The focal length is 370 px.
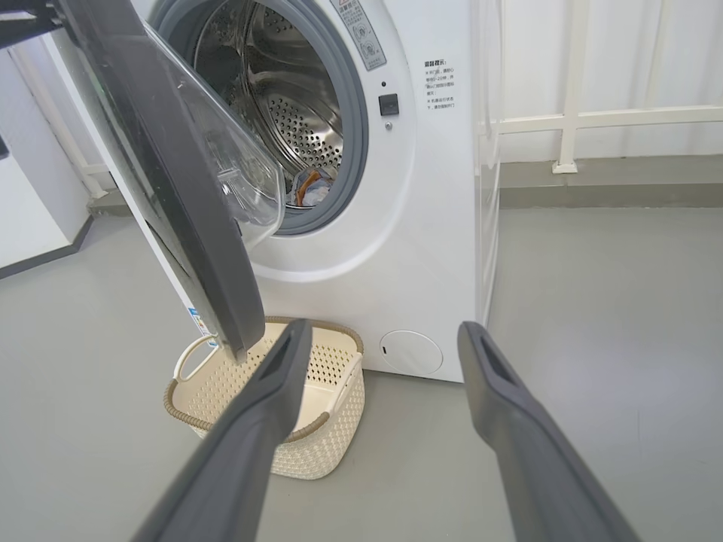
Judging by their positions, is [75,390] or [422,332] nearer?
[422,332]

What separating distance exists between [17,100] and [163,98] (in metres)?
1.671

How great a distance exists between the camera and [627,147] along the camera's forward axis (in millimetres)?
1082

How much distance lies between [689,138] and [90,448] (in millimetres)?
1647

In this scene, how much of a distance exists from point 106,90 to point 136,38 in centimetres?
3.3

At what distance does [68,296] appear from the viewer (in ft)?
3.930

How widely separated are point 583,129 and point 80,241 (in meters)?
1.897

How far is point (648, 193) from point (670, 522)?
2.994 ft

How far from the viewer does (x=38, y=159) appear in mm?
1340

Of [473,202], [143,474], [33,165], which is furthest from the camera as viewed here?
[33,165]

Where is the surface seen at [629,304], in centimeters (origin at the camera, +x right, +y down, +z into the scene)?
(52.0, 6.5, 69.1)

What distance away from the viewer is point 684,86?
35.92 inches

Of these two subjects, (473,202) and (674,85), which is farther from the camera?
(674,85)

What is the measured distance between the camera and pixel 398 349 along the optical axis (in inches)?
23.14

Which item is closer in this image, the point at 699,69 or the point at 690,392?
the point at 690,392

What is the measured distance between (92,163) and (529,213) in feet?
5.608

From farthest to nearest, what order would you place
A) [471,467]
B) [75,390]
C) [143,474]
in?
[75,390] → [143,474] → [471,467]

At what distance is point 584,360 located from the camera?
0.602m

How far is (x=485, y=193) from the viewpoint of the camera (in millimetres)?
474

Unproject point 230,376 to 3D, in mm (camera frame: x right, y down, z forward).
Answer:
(-226, 184, 646)

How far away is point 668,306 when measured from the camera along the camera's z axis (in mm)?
668

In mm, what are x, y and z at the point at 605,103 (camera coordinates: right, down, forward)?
(679, -467, 986)

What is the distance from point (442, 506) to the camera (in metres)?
0.451
